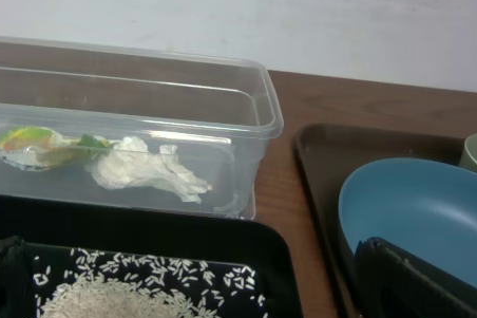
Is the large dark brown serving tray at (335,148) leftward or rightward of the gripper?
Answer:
right
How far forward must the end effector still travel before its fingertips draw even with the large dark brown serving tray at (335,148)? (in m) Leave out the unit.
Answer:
0.285
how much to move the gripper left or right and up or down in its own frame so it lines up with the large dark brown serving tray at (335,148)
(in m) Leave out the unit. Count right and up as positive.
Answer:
0.167, -0.120
